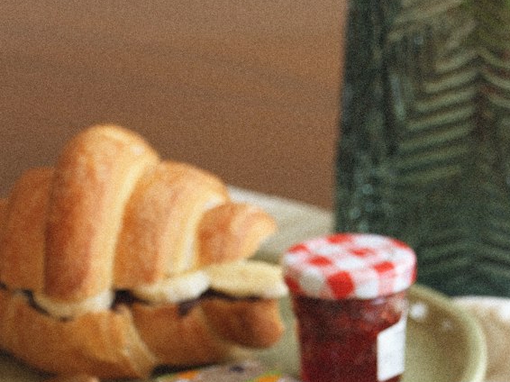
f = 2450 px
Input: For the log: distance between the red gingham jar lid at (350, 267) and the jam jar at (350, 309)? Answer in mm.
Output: 14 mm
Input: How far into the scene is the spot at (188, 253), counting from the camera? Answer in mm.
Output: 845 mm
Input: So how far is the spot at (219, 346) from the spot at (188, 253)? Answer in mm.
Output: 35 mm
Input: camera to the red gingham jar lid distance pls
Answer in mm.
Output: 806 mm
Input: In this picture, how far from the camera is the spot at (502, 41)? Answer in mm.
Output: 883 mm
